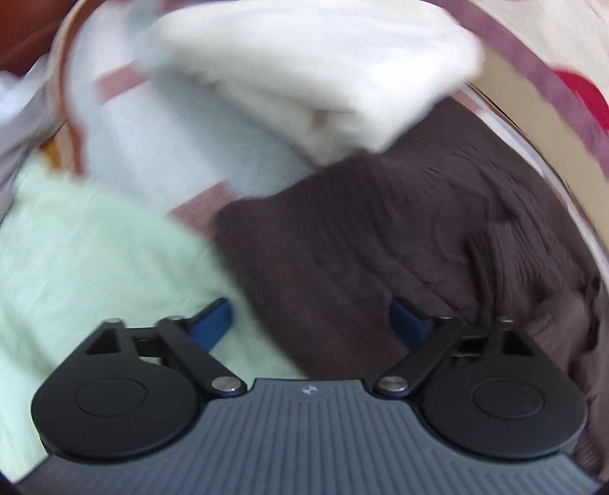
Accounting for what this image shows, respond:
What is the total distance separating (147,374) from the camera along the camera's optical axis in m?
0.061

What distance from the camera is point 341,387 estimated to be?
0.064m

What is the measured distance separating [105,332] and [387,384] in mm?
98

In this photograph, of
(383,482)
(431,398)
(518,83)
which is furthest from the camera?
(518,83)

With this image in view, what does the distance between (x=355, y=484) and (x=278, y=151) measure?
27.8cm

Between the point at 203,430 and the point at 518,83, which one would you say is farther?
the point at 518,83

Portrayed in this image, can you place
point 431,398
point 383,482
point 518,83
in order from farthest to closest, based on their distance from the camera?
point 518,83 > point 431,398 > point 383,482

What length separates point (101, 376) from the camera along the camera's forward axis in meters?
0.056

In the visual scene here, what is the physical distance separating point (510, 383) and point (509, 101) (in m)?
0.491

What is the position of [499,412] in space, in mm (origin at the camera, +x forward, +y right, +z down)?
(46, 44, 37)

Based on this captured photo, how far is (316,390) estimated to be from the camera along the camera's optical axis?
0.208 ft

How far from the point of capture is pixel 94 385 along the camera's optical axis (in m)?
0.052

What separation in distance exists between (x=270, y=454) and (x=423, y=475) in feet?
0.095

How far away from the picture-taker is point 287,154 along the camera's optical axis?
10.78 inches

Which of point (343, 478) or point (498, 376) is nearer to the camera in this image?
point (343, 478)

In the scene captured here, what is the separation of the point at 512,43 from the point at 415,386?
50.9 cm

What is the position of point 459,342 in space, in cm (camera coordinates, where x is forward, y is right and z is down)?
(8.5, 5.2, 3.2)

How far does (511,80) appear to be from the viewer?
0.316 meters

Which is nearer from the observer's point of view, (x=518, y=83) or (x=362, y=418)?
(x=362, y=418)

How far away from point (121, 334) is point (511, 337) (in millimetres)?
140

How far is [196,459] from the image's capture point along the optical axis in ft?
0.130

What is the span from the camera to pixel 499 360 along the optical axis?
0.212 feet

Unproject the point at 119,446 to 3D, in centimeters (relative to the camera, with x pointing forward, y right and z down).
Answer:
(3.7, -3.8, 4.0)
